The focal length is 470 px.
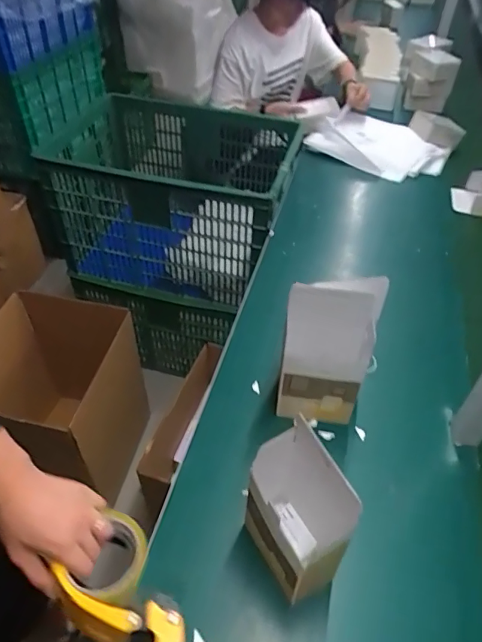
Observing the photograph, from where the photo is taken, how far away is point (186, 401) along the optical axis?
3.964 ft

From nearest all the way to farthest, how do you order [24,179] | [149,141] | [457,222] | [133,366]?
[457,222]
[133,366]
[149,141]
[24,179]

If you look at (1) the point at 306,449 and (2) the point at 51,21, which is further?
(2) the point at 51,21

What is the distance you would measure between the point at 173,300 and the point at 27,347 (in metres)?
0.45

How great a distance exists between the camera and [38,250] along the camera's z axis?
1.88 meters

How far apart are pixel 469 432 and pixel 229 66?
1.22 metres

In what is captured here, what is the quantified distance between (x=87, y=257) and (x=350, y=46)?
1.24m

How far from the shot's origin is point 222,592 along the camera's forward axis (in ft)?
2.00

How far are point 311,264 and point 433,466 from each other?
0.67 metres

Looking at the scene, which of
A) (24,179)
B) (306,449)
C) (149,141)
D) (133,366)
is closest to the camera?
(306,449)

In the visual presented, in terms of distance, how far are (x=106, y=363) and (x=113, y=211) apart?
1.410ft

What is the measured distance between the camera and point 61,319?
1.30 meters

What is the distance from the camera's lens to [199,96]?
8.648 ft

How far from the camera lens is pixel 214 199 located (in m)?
1.14

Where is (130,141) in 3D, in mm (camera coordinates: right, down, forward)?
(-366, -593, 1556)

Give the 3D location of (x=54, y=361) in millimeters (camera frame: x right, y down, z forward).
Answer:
(-552, 121, 1388)

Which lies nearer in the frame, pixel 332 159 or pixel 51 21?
pixel 332 159

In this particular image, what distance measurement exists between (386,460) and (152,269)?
2.860ft

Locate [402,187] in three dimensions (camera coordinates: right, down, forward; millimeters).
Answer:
(453, -374, 1320)

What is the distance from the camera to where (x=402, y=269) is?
119.7 cm

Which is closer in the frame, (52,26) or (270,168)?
(270,168)

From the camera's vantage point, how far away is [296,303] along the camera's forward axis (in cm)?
67.8

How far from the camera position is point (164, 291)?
4.612 feet
